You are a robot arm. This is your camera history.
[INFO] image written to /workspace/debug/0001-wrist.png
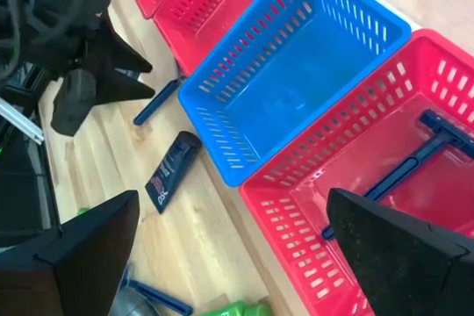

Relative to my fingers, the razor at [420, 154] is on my right.
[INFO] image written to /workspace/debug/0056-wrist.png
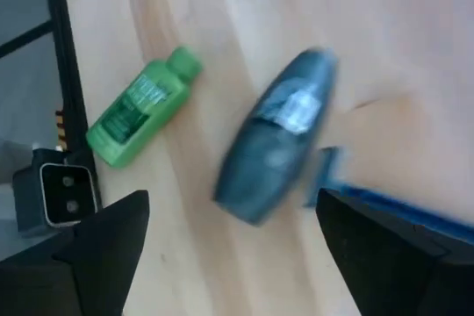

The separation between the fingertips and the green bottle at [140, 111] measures 0.11 metres.
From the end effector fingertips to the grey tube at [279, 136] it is 0.06 metres.
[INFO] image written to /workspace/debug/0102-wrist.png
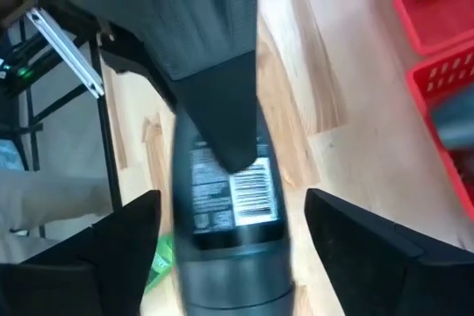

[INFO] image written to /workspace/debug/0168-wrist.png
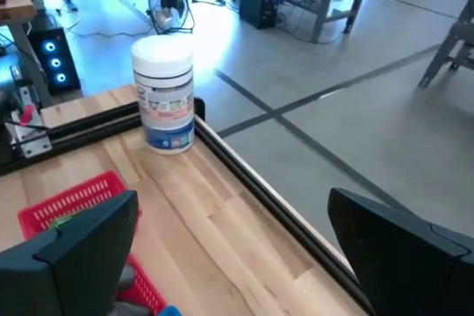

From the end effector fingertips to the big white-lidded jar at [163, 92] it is 0.41 metres.
